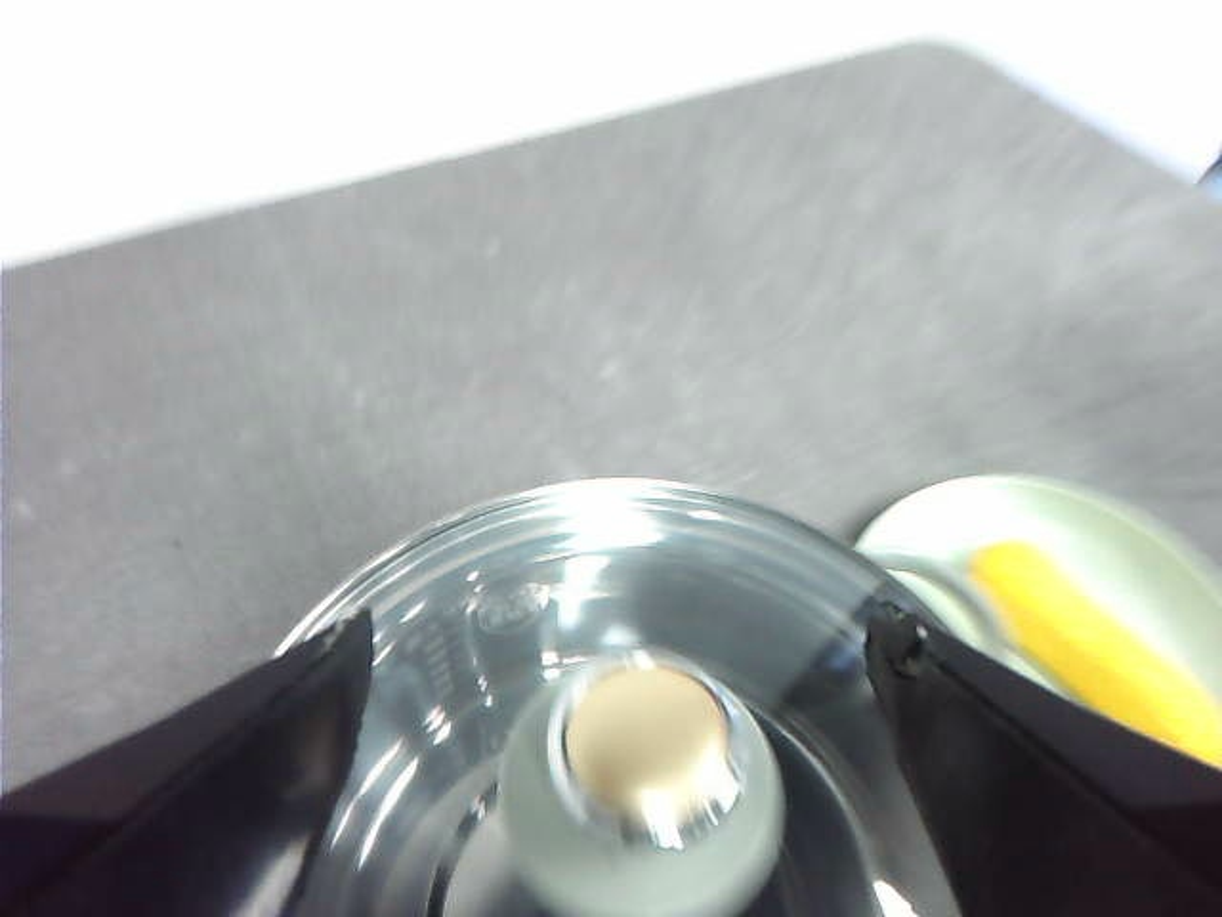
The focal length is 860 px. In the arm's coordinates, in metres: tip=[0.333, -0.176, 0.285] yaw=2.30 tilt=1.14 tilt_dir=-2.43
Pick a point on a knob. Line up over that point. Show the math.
Knob: pixel (644, 774)
Where the gripper would land: (609, 873)
Error right in the image ≈ 0.007 m
Error up in the image ≈ 0.014 m
Image right, in the arm's axes = (cos(yaw), sin(yaw)) = (cos(2.30), sin(2.30)) = (-0.666, 0.746)
Image up, in the arm's axes = (-sin(yaw), cos(yaw)) = (-0.746, -0.666)
Move = error right × image right + error up × image up = 0.007 × (-0.666, 0.746) + 0.014 × (-0.746, -0.666) = (-0.015, -0.004) m
Goal = tip + move = (0.333, -0.176) + (-0.015, -0.004) = (0.318, -0.180) m
Length of the move = √((-0.015)² + (-0.004)²) = 0.016 m
Lined up before moving (within 0.02 m)? 0.016 < 0.02, so yes
